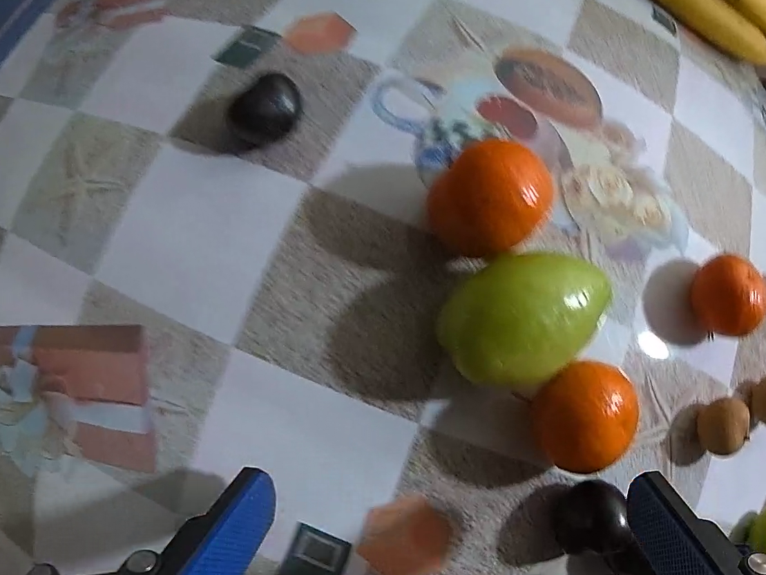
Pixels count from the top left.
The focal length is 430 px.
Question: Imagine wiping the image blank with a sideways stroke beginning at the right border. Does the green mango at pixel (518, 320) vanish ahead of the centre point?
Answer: yes

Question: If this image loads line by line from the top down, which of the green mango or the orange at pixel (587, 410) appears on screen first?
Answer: the green mango

